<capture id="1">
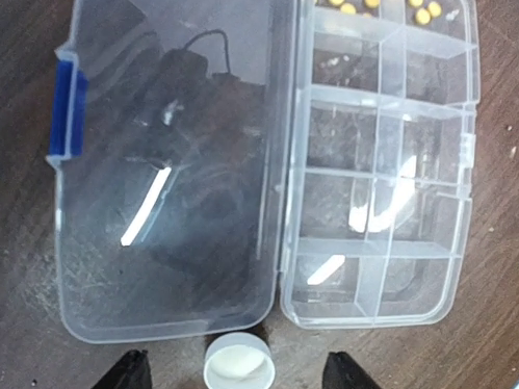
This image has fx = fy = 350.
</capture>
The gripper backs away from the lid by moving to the right.
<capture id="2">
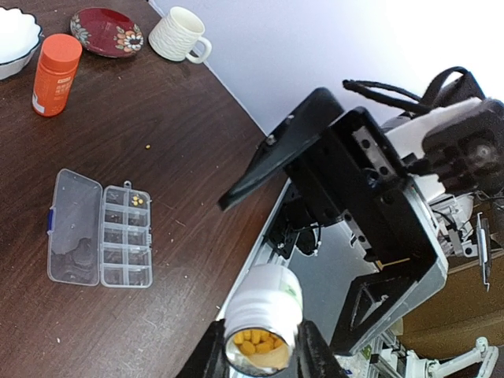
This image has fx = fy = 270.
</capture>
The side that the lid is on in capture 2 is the left.
